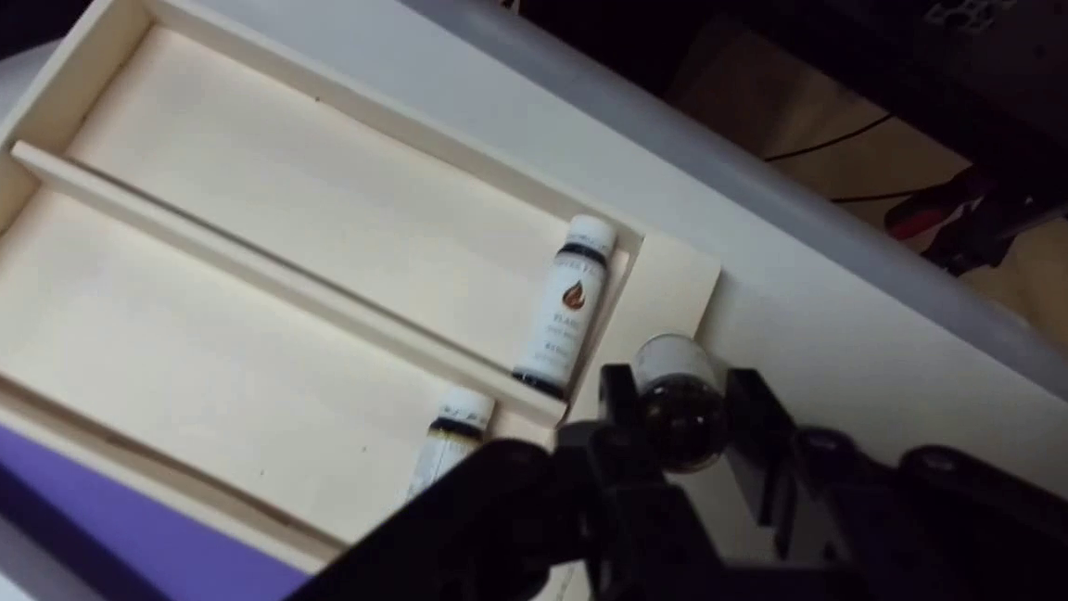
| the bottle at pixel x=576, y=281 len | 0.080 m. |
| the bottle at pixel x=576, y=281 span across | 0.023 m. |
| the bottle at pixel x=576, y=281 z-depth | 0.291 m. |
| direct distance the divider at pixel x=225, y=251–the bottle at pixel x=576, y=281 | 0.145 m. |
